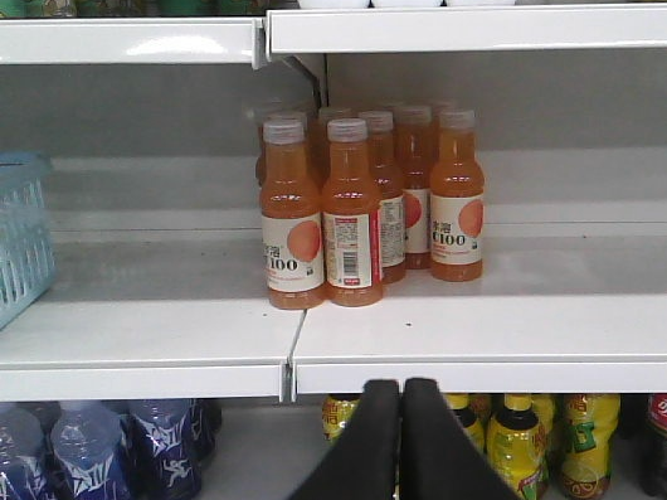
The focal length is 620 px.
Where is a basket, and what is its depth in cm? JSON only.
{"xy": [27, 250], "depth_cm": 67.2}
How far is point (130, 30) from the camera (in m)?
0.460
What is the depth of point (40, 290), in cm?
70.7
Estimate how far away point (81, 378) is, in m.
0.573
